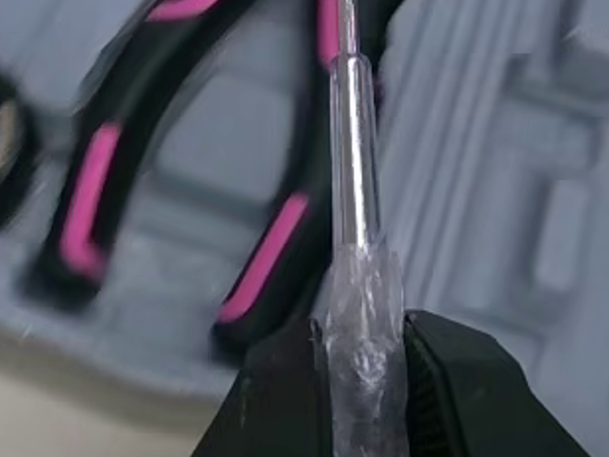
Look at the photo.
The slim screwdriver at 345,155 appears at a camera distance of 11.8 centimeters.
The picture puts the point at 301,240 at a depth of 14.2 centimeters.
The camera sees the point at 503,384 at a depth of 7.5 centimeters.
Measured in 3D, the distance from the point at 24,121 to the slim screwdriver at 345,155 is 6.6 centimeters.
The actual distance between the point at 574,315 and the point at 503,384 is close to 7.7 centimeters.
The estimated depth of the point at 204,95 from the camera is 16.1 centimeters.
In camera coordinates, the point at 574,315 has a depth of 14.5 centimeters.
